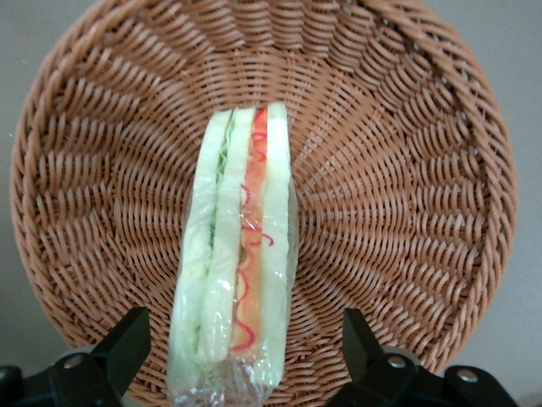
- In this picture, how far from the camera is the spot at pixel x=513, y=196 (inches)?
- 7.0 in.
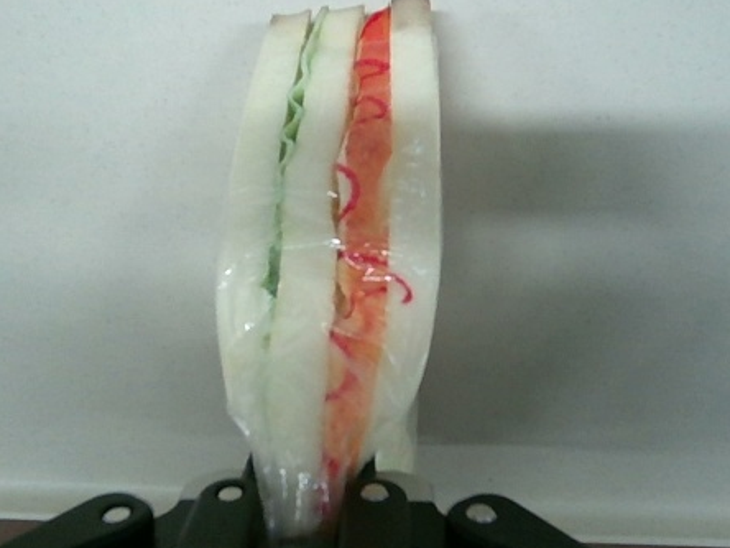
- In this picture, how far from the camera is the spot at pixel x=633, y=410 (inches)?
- 9.2 in.
